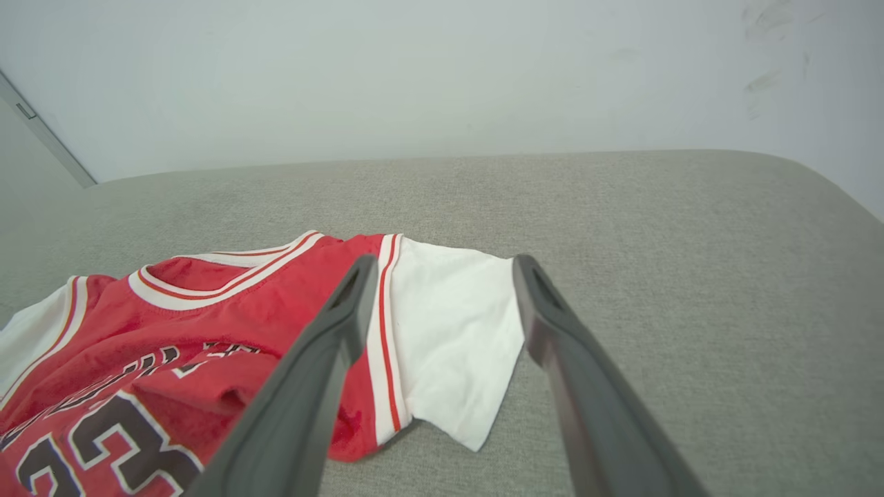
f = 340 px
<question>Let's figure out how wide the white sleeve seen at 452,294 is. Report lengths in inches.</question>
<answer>3.2</answer>
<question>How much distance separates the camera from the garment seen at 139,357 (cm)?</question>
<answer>21.5</answer>
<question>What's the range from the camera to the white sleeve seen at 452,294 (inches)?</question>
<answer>9.7</answer>
